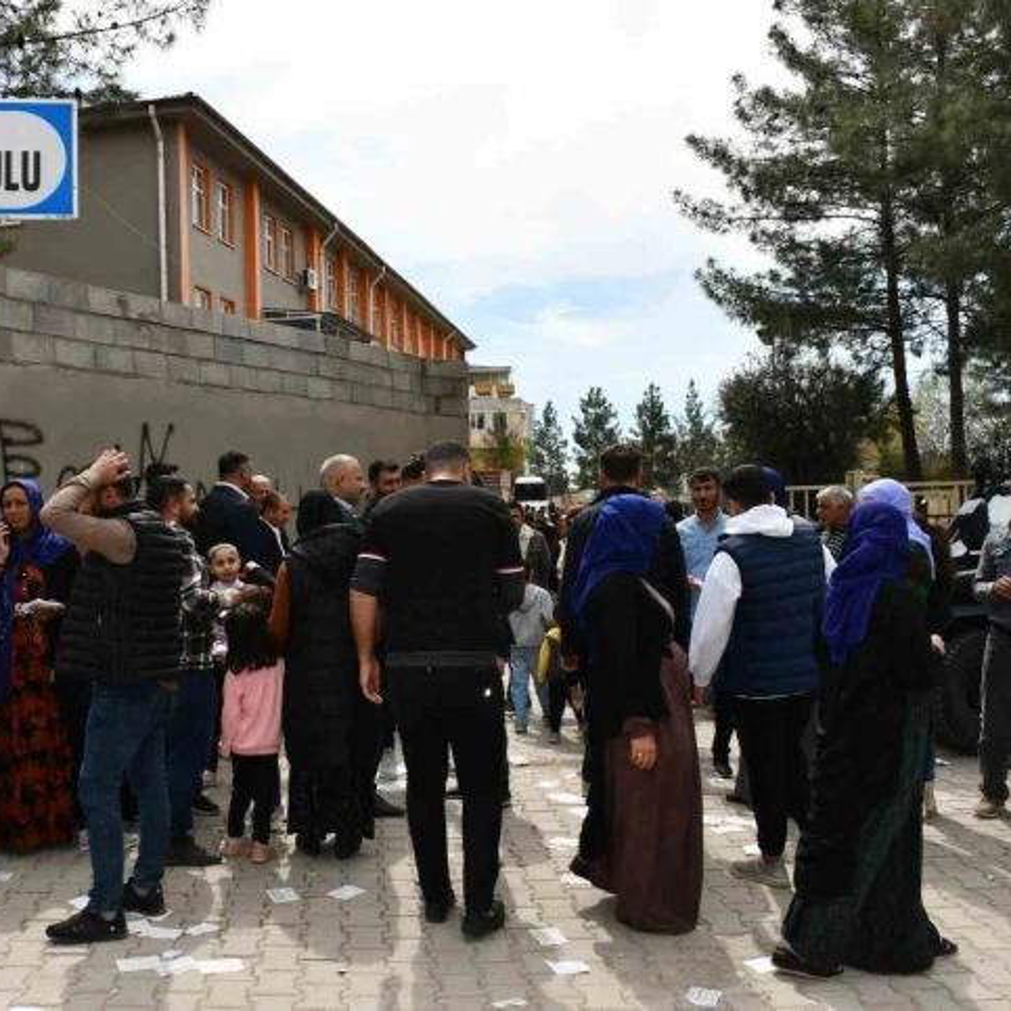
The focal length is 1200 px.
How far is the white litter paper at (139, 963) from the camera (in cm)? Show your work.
Edges: (116, 965), (161, 963)
Physical span ≈ 16.1 cm
Span in the image = √((161 - 116)² + (965 - 963)²) = 45 px
Distance from the camera = focal length · physical span / span in the image = 1200 · 16.1 / 45 = 429.3 cm
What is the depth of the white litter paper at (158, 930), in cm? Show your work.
Edges: (127, 926), (182, 932)
Physical span ≈ 21.2 cm
Span in the image = √((182 - 127)² + (932 - 926)²) = 55 px
Distance from the camera = focal length · physical span / span in the image = 1200 · 21.2 / 55 = 462.5 cm
